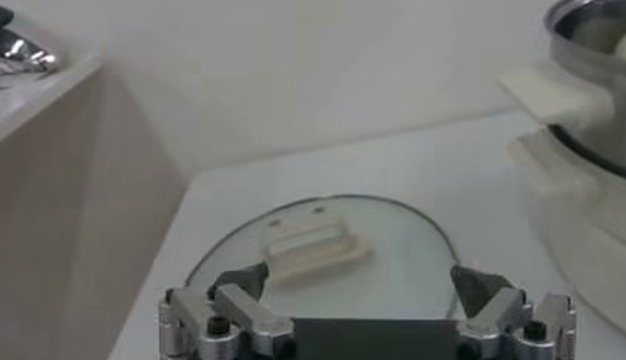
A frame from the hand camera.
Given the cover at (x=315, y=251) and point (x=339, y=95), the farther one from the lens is point (x=339, y=95).
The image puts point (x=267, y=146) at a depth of 73 centimetres.
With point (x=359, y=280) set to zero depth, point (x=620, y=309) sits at -13 centimetres.
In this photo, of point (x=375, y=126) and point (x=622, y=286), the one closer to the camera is point (x=622, y=286).
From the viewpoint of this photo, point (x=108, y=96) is 70 centimetres away.
